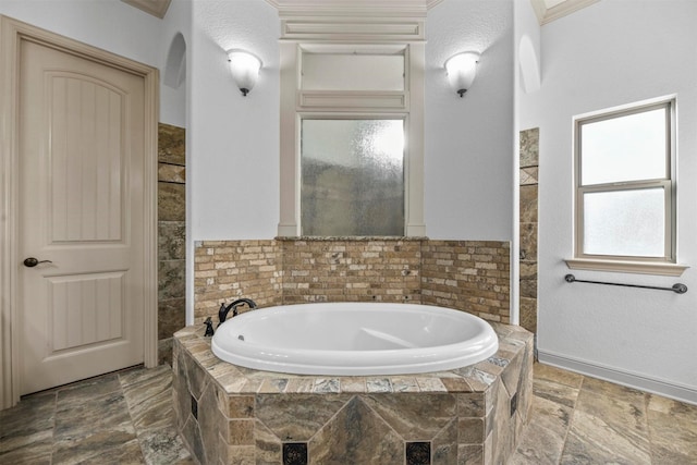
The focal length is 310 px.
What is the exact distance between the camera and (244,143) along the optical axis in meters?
2.07

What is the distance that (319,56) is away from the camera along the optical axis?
2.29m

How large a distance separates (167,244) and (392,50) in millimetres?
2148

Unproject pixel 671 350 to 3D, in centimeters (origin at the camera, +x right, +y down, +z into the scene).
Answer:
(195, 71, 188)

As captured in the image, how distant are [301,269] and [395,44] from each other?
1.75 metres

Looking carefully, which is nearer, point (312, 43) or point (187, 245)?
point (187, 245)

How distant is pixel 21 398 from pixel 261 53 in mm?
2561

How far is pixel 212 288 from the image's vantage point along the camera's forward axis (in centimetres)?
192

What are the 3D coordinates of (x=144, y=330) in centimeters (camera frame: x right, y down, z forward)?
(-144, 69, 218)

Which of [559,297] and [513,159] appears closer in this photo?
[513,159]

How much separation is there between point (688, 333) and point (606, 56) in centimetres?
182

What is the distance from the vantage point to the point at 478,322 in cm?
161

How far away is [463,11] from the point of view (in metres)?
2.04

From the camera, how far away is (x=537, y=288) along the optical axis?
2.39m

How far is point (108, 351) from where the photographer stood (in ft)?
6.80

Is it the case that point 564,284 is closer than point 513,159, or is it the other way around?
point 513,159

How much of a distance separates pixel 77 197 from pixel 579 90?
11.3 ft

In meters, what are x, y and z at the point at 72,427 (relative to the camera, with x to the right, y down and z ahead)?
(-1.38, 0.98, 1.55)

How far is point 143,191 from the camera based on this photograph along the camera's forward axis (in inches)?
85.2

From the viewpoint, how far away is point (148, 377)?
2.06m

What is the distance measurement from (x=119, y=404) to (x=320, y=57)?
2.57 meters
